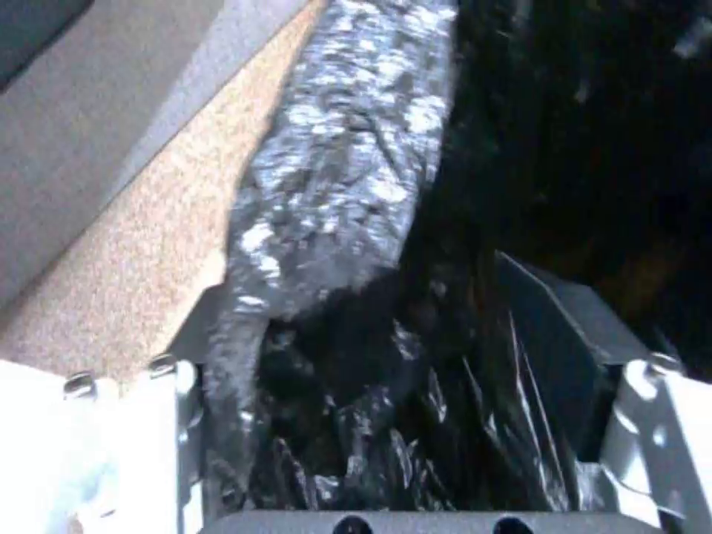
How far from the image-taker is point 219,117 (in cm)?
49.3

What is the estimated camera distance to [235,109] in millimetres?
503

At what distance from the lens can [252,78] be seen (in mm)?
524

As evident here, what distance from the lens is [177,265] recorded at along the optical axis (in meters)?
0.423

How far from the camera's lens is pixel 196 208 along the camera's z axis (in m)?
0.448

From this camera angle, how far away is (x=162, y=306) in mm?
406

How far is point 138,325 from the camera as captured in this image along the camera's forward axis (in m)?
0.397
